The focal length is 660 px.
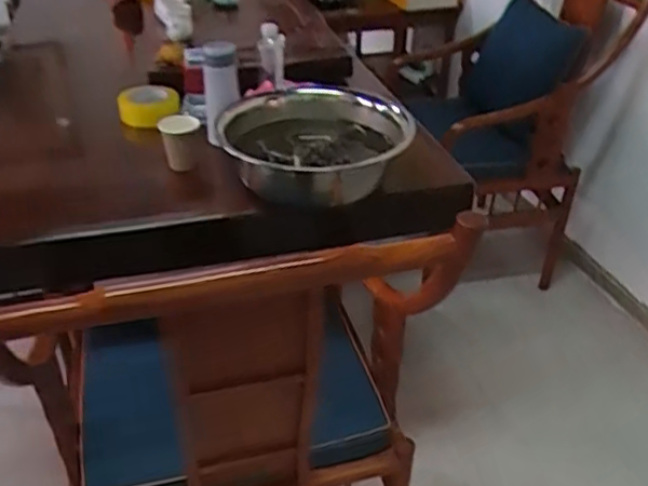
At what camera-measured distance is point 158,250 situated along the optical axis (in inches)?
45.17

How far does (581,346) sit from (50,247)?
5.383ft

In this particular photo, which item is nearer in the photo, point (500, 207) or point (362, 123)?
point (362, 123)

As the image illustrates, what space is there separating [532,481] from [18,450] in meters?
1.27

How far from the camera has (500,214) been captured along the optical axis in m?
2.13

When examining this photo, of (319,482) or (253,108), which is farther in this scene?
(253,108)

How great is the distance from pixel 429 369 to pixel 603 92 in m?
0.98

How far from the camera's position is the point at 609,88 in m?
1.94

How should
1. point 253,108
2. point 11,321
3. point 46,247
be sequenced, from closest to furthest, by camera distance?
point 11,321
point 46,247
point 253,108

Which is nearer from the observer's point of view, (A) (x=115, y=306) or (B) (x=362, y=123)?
(A) (x=115, y=306)

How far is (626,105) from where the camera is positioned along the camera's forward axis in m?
1.98

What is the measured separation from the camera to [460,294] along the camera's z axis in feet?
7.25

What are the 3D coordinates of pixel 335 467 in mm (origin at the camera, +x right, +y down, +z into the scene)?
(19, 372, 1086)

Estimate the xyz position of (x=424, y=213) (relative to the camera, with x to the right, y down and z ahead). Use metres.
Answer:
(0.198, -0.058, 1.287)

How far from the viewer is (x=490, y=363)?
2.14m

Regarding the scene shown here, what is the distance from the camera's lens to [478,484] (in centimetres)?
157.5

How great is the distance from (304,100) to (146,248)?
1.408ft

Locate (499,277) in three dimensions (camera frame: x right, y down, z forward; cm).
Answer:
(59.6, 11.5, 222.4)

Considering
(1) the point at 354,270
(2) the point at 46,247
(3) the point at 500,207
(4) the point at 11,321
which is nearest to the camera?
(4) the point at 11,321

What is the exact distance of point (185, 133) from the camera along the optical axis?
124.0 cm

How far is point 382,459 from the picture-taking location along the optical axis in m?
1.11

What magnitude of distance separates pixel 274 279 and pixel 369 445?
521 millimetres

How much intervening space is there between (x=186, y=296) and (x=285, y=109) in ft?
2.28
